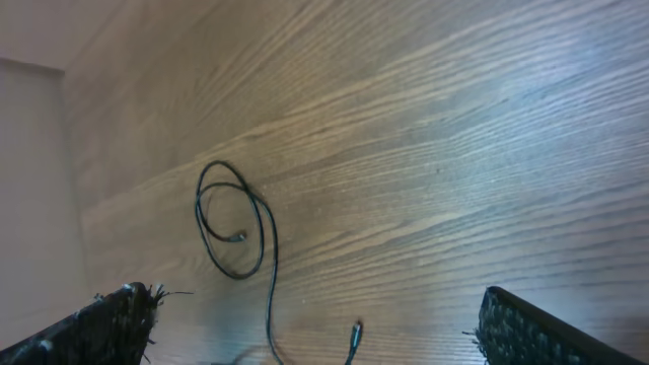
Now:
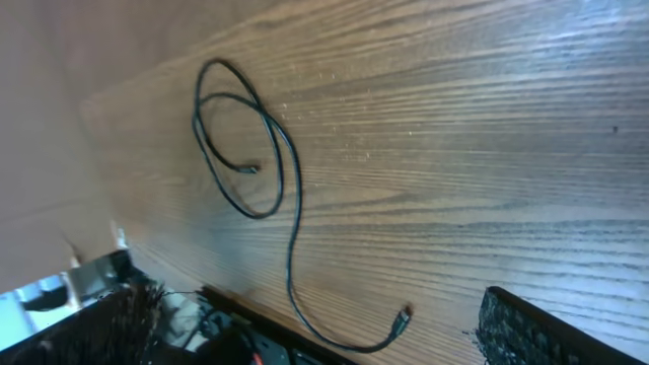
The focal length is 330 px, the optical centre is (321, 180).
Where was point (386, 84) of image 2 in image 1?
[326, 164]
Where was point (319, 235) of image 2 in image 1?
[292, 280]
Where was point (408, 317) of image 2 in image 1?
[359, 328]
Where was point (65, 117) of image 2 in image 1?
[67, 224]
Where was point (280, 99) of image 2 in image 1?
[261, 183]
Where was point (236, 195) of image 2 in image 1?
[225, 264]
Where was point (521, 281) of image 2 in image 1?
[420, 273]
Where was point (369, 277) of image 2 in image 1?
[330, 304]
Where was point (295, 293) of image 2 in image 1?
[274, 342]
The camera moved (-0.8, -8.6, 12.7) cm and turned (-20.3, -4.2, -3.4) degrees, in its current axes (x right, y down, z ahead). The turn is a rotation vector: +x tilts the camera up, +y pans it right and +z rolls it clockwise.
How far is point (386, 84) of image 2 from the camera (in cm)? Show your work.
Match in image 1: (326, 164)
Lens distortion: small
Without the rotation = (326, 164) rotated by (20.3, 4.2, 3.4) degrees = (357, 40)
Shift in y = 40 - 84 = -44 px
Pixels from centre = 40 - 180 = -140 px
Depth = (focal length * move down - pixels from centre * move ahead) / shift = (330 * (-8.6) - (-140) * 12.7) / (-44) = (-2838 - (-1778)) / (-44) = -1060 / (-44) = 24.1 cm
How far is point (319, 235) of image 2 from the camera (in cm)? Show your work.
Match in image 1: (292, 280)
Lens distortion: small
Without the rotation = (292, 280) rotated by (20.3, 4.2, 3.4) degrees = (315, 159)
Shift in y = 159 - 235 = -76 px
Pixels from centre = 159 - 180 = -21 px
Depth = (focal length * move down - pixels from centre * move ahead) / shift = (330 * (-8.6) - (-21) * 12.7) / (-76) = (-2838 - (-266.7)) / (-76) = -2571.3 / (-76) = 33.8 cm
